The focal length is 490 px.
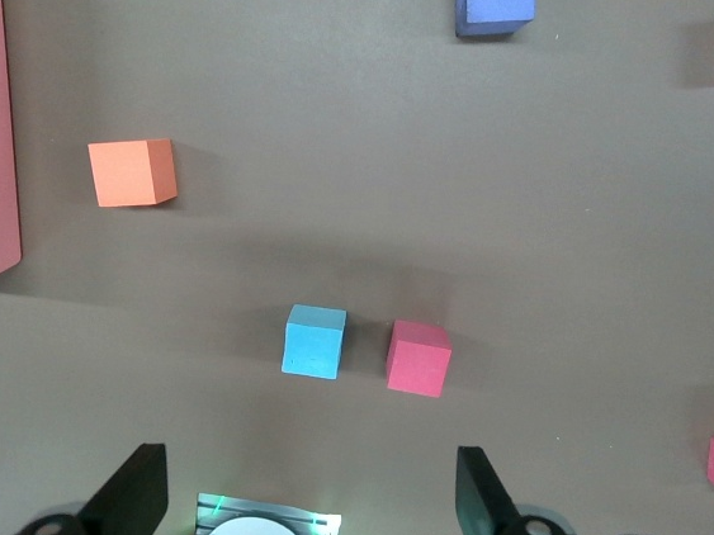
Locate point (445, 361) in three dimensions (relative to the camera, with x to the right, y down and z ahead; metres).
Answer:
(0.095, 0.101, 0.528)

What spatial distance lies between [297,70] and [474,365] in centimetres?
39.0

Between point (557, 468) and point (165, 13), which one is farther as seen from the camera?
point (557, 468)

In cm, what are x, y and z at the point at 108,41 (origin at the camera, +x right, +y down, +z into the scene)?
(-25.8, -23.5, 50.1)

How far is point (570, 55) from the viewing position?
0.494m

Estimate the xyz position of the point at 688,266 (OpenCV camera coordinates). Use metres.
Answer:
(0.368, -0.001, 0.552)

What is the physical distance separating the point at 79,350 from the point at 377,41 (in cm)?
50.8

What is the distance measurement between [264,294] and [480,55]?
0.347m

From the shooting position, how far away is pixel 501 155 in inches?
20.60

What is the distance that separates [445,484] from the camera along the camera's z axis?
2.114 feet

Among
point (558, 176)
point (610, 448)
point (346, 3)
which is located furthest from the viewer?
point (610, 448)

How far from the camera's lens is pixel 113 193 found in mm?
484

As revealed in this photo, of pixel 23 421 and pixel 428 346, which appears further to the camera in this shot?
pixel 23 421

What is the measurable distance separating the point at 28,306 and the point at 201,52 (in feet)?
1.221

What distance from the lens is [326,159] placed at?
52.9 cm

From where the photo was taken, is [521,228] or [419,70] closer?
[419,70]

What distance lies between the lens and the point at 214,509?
66.7 centimetres

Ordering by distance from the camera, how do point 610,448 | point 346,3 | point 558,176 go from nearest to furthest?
1. point 346,3
2. point 558,176
3. point 610,448

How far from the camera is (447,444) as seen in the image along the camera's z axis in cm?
62.6

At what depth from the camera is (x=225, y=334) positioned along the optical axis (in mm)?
592

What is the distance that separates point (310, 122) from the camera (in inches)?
20.44

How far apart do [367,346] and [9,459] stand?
0.521m

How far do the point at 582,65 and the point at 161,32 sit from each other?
0.428 m
